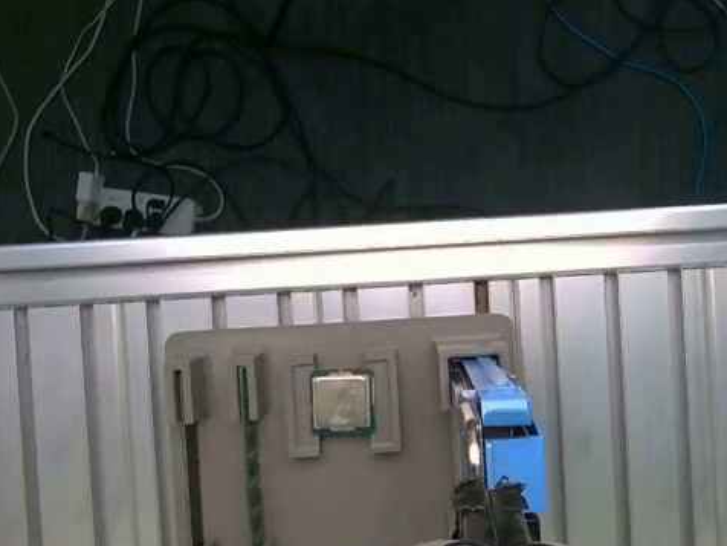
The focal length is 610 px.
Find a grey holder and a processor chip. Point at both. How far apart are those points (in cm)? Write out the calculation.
Grey holder: at (388, 511), depth ~ 35.9 cm
Processor chip: at (342, 399), depth ~ 34.5 cm
Difference across the image ~ 7.4 cm
Depth difference = 35.9 - 34.5 = 1.4 cm
Distance = sqrt(difference across the image**2 + depth difference**2) = sqrt(7.4**2 + 1.4**2) = 7.5 cm
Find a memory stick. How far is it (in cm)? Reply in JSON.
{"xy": [249, 459], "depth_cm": 33.7}
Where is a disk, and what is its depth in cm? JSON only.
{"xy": [500, 412], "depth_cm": 20.5}
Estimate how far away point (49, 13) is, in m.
1.179
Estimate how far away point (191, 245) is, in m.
0.362
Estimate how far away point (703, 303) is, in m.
0.370
